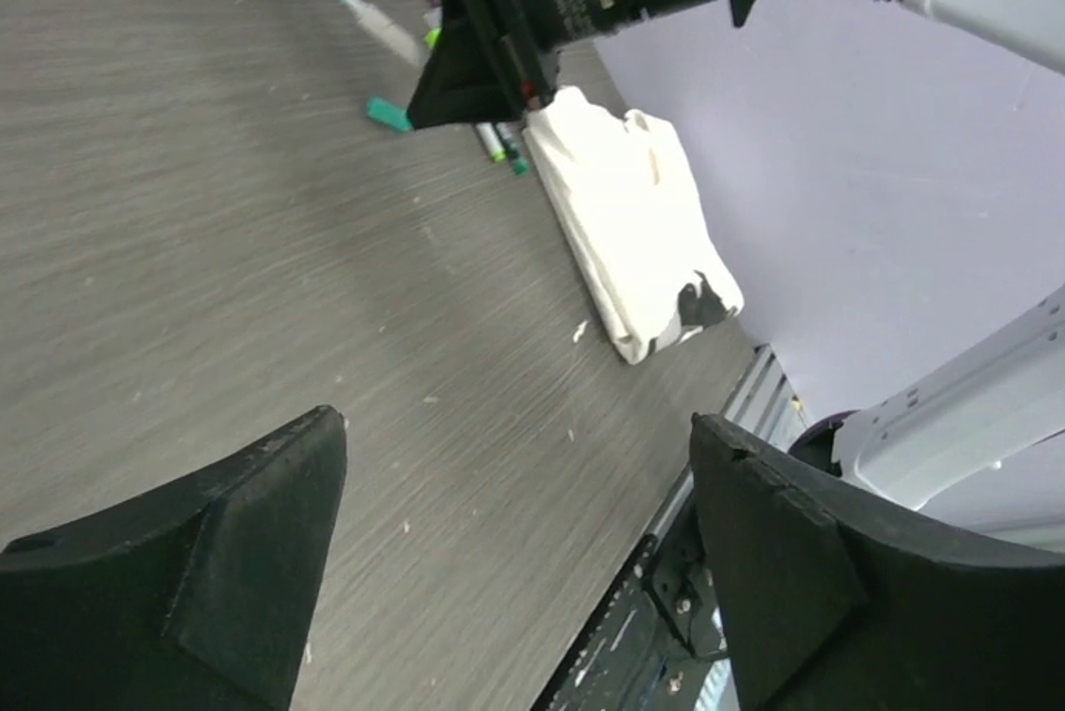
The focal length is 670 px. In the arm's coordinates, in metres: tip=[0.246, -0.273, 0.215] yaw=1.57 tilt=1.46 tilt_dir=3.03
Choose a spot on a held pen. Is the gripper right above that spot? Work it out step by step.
Held pen: pixel (375, 22)
Where the gripper would land: (186, 567)
Gap right in the image ≈ 0.027 m
Gap up in the image ≈ 0.374 m
Image right, in the arm's axes = (cos(yaw), sin(yaw)) = (cos(1.57), sin(1.57)) = (0.001, 1.000)
Image up, in the arm's axes = (-sin(yaw), cos(yaw)) = (-1.000, 0.001)
Move = gap right × image right + gap up × image up = 0.027 × (0.001, 1.000) + 0.374 × (-1.000, 0.001) = (-0.374, 0.027) m
New position = tip + move = (0.246, -0.273) + (-0.374, 0.027) = (-0.128, -0.246) m
Distance to move = √((-0.374)² + 0.027²) = 0.375 m
Lined up (within 0.02 m)? 0.375 ≥ 0.02, so no
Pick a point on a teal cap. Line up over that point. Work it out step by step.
Teal cap: pixel (387, 114)
Where the gripper would land: (186, 567)
Gap right in the image ≈ 0.046 m
Gap up in the image ≈ 0.292 m
Image right, in the arm's axes = (cos(yaw), sin(yaw)) = (cos(1.57), sin(1.57)) = (0.001, 1.000)
Image up, in the arm's axes = (-sin(yaw), cos(yaw)) = (-1.000, 0.001)
Move = gap right × image right + gap up × image up = 0.046 × (0.001, 1.000) + 0.292 × (-1.000, 0.001) = (-0.292, 0.046) m
New position = tip + move = (0.246, -0.273) + (-0.292, 0.046) = (-0.046, -0.227) m
Distance to move = √((-0.292)² + 0.046²) = 0.296 m
Lined up before moving (within 0.02 m)? 0.296 ≥ 0.02, so no
